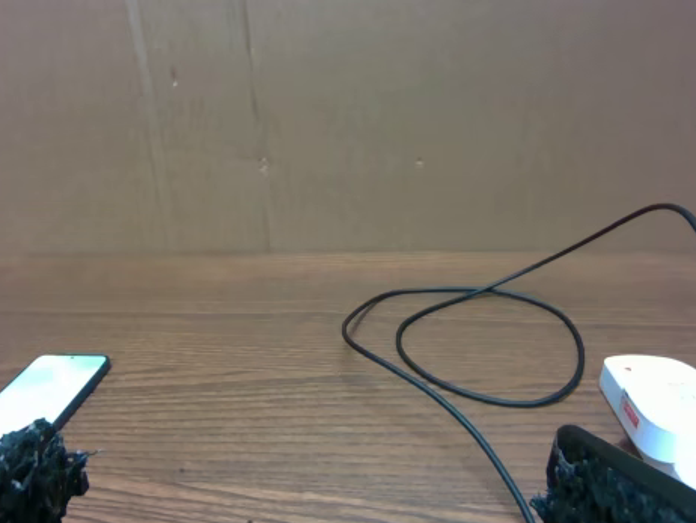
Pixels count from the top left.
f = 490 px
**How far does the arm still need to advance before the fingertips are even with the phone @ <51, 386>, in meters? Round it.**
0.26

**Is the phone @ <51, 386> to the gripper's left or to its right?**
left

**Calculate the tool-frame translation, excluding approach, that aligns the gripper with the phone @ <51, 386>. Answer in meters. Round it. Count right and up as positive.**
[-0.22, -0.19]

